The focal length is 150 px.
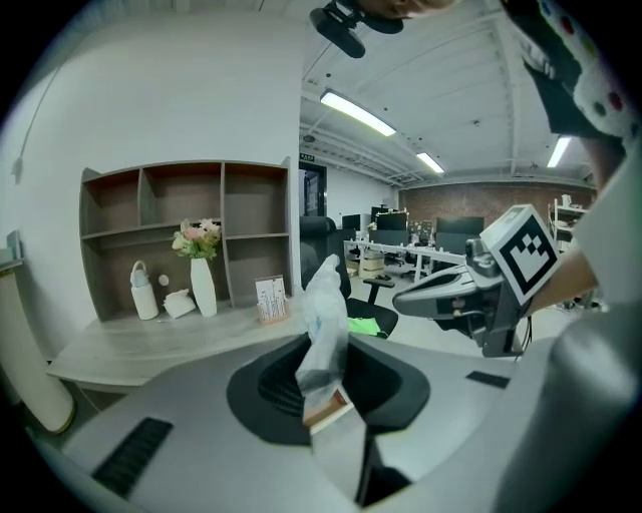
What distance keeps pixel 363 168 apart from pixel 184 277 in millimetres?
4431

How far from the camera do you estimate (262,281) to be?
1.500 feet

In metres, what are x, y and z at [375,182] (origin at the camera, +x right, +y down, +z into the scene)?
(1.732, -2.382, 4.355)

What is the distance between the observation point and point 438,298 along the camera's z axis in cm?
13.3

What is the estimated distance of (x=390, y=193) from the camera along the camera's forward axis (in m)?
4.75

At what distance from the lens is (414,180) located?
13.792 ft

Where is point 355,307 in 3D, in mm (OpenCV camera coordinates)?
(259, 370, 1086)

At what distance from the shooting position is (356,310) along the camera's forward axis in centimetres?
103.6

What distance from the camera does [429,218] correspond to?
4.11 m

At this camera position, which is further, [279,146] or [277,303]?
[279,146]

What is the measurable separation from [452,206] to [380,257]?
10.059ft

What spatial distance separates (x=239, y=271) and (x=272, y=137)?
0.66 m

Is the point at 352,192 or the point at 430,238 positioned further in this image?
the point at 352,192

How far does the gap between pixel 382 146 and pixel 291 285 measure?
3.56 m

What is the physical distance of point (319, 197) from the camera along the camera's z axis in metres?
3.61

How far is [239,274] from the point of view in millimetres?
634

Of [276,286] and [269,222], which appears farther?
[269,222]
